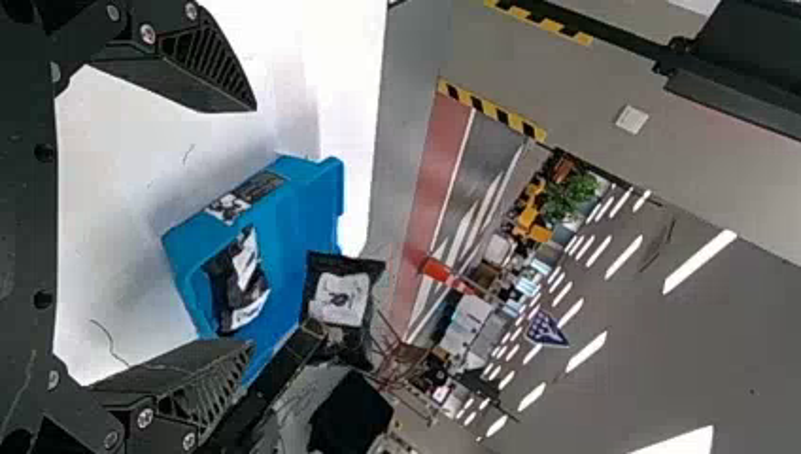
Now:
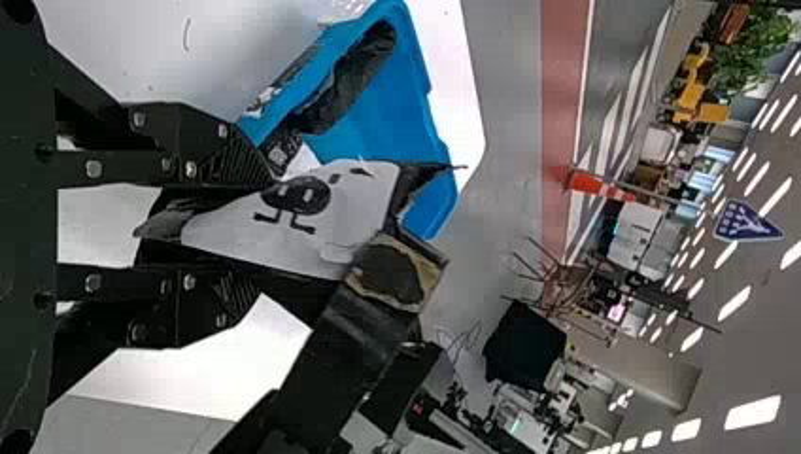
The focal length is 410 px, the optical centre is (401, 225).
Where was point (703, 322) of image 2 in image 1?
[507, 411]
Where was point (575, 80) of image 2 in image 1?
[445, 181]
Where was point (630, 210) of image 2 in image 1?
[467, 301]
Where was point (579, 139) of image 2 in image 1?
[438, 231]
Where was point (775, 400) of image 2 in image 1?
out of view
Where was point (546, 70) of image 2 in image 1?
[424, 170]
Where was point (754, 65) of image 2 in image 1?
[571, 205]
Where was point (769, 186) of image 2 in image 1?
[568, 302]
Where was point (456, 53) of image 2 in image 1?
[363, 178]
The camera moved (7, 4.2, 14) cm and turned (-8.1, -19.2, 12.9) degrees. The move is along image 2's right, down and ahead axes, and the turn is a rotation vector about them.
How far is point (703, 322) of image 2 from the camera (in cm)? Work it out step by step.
In image 1: (507, 411)
Lens distortion: small
With the camera's turn undone = (507, 411) rotated by (8.1, 19.2, -12.9) degrees = (703, 323)
Shift in y = 323 − 322 = 1 px, too small to triangulate
Depth ≈ 589.9 cm
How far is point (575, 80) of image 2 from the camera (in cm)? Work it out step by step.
In image 1: (445, 181)
Lens distortion: small
With the camera's turn undone = (445, 181) rotated by (8.1, 19.2, -12.9) degrees = (577, 87)
Shift in y = 87 − 80 = 7 px, too small to triangulate
Depth ≈ 349.0 cm
